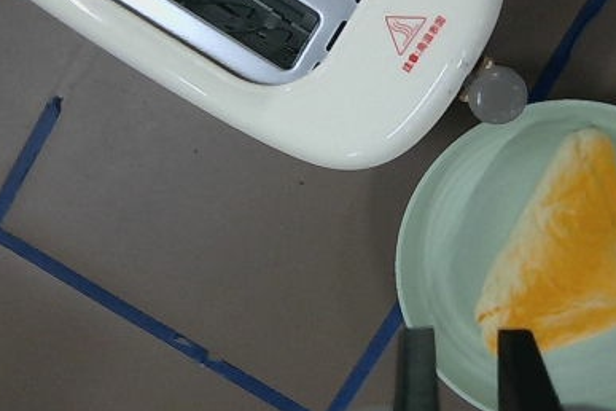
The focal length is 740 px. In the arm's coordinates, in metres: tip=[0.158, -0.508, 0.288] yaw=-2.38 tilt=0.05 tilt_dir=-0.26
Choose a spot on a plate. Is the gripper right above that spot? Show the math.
Plate: at (468, 199)
Spot straight below the gripper: (446, 184)
Offset right in the picture ≈ 0.014 m
Offset up in the picture ≈ -0.010 m
Picture right, in the arm's axes = (cos(yaw), sin(yaw)) = (cos(-2.38), sin(-2.38)) = (-0.724, -0.690)
Picture up, in the arm's axes = (-sin(yaw), cos(yaw)) = (0.690, -0.724)
Move = offset right × picture right + offset up × picture up = 0.014 × (-0.724, -0.690) + (-0.010) × (0.690, -0.724) = (-0.017, -0.002) m
Target = tip + move = (0.158, -0.508) + (-0.017, -0.002) = (0.141, -0.510) m
Distance to move = √((-0.017)² + (-0.002)²) = 0.017 m
Lined up (within 0.02 m)? 0.017 < 0.02, so yes
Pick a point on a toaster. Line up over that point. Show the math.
Toaster: at (331, 56)
Spot straight below the gripper: (446, 184)
Offset right in the picture ≈ -0.046 m
Offset up in the picture ≈ 0.074 m
Picture right, in the arm's axes = (cos(yaw), sin(yaw)) = (cos(-2.38), sin(-2.38)) = (-0.724, -0.690)
Picture up, in the arm's axes = (-sin(yaw), cos(yaw)) = (0.690, -0.724)
Move = offset right × picture right + offset up × picture up = -0.046 × (-0.724, -0.690) + 0.074 × (0.690, -0.724) = (0.084, -0.022) m
Target = tip + move = (0.158, -0.508) + (0.084, -0.022) = (0.242, -0.530) m
Distance to move = √(0.084² + (-0.022)²) = 0.087 m
Already lined up (within 0.02 m)? 0.087 ≥ 0.02, so no
